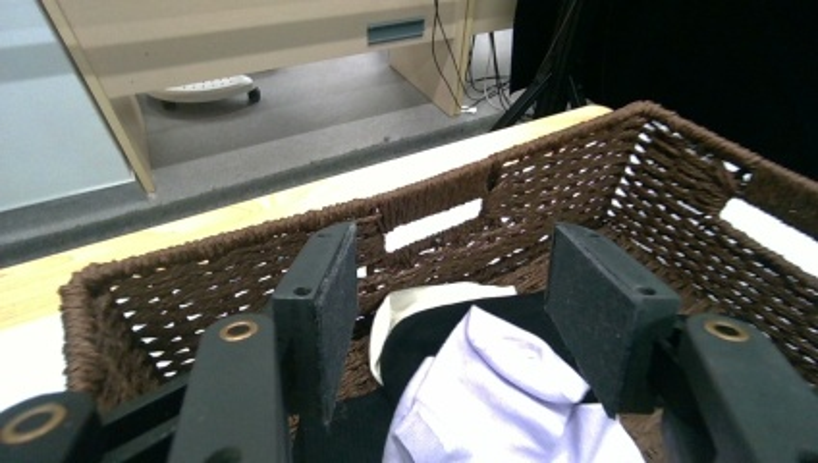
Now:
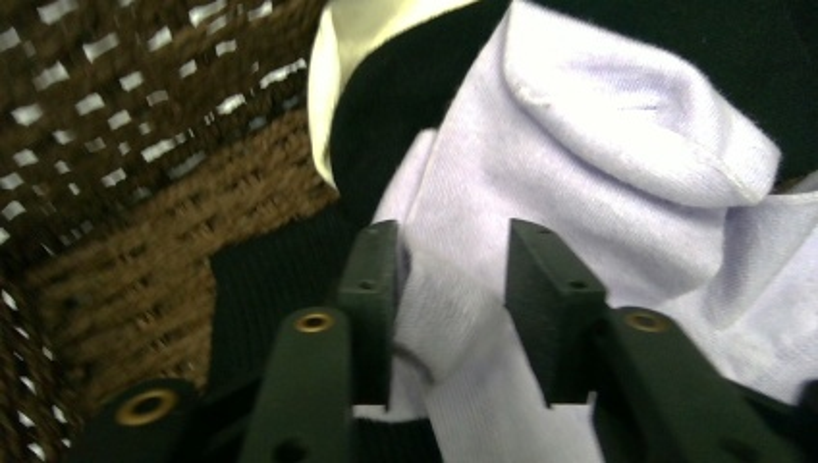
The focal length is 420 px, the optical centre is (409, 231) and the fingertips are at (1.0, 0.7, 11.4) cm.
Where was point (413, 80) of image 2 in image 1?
[424, 332]
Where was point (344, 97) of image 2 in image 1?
[390, 336]
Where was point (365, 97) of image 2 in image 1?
[401, 338]
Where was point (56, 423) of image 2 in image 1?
out of view
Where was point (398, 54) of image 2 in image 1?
[418, 320]
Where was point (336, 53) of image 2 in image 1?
[389, 315]
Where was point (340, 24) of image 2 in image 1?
[392, 302]
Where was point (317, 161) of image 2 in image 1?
[372, 366]
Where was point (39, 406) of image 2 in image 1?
out of view
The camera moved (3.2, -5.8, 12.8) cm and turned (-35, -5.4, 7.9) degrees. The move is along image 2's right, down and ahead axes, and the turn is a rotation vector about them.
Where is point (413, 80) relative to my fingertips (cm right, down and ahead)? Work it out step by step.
Match in image 1: (424, 332)
Lens distortion: small
Corrected for the turn = (424, 332) rotated by (35, 5.4, -7.9) degrees = (462, 60)
Parallax in x = 462 - 413 = 49 px
Pixels from centre = 462 - 409 = 53 px
Depth = (focal length * move right - pixels from centre * move ahead) / parallax = (420 * 3.2 - 53 * 12.8) / 49 = (1344 - 678.4) / 49 = 665.6 / 49 = 13.6 cm
Right of the camera = (x - centre x) * depth / focal length = (413 - 409) * 13.6 / 420 = 0.1 cm
Down from the camera = (y - centre y) * depth / focal length = (80 - 231) * 13.6 / 420 = -4.9 cm
From the fingertips = (right, down, depth) - fingertips = (0.1, -4.9, 13.6) - (1.0, 0.7, 11.4) = (-0.9, -5.6, 2.2) cm
Between the fingers? no
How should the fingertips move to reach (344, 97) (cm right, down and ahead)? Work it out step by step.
Match in image 1: (390, 336)
Lens distortion: small
Corrected for the turn = (390, 336) rotated by (35, 5.4, -7.9) degrees = (427, 70)
Parallax in x = 427 - 344 = 83 px
Pixels from centre = 427 - 409 = 18 px
Depth = (focal length * move right - pixels from centre * move ahead) / parallax = (420 * 3.2 - 18 * 12.8) / 83 = (1344 - 230.4) / 83 = 1113.6 / 83 = 13.4 cm
Right of the camera = (x - centre x) * depth / focal length = (344 - 409) * 13.4 / 420 = -2.1 cm
Down from the camera = (y - centre y) * depth / focal length = (97 - 231) * 13.4 / 420 = -4.3 cm
From the fingertips = (right, down, depth) - fingertips = (-2.1, -4.3, 13.4) - (1.0, 0.7, 11.4) = (-3.1, -5.0, 2.0) cm
Between the fingers? no
